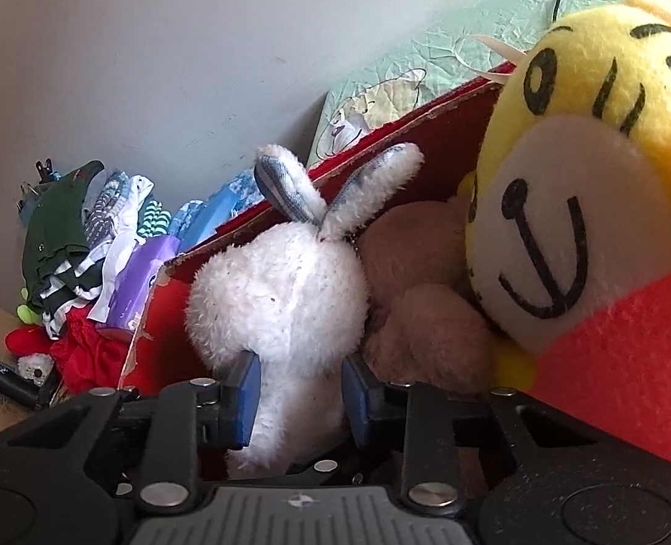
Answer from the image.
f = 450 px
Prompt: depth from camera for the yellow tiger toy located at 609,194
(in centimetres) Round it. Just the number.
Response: 9

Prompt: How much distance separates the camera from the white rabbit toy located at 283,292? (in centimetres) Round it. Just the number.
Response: 16

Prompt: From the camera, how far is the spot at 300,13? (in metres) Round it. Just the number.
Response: 0.55

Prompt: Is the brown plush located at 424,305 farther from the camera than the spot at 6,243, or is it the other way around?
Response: spot at 6,243

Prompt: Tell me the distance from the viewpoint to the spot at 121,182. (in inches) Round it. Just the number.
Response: 28

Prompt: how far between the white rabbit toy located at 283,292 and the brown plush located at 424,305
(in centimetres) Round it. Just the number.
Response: 5

